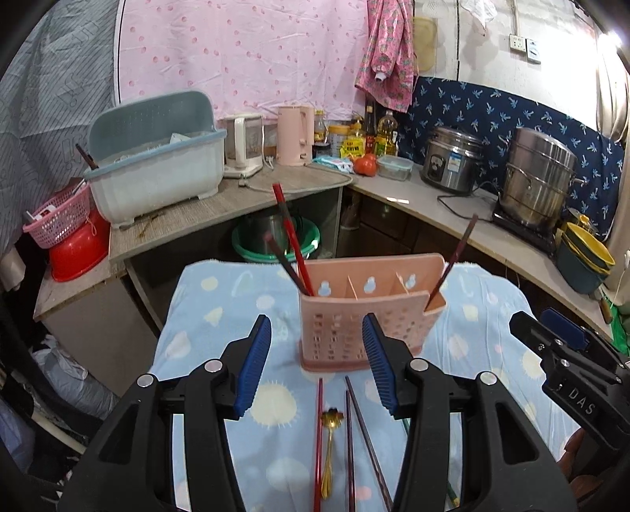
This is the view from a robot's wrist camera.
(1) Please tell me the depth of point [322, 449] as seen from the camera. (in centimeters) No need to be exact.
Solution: 22 centimeters
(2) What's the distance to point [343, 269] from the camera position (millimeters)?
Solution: 286 millimeters
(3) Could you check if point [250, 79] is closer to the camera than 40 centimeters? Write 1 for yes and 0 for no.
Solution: 0
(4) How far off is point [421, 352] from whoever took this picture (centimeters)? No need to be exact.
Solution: 33 centimeters
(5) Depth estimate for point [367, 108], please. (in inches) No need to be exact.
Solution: 41 inches
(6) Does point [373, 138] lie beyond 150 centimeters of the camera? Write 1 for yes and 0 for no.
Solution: 0
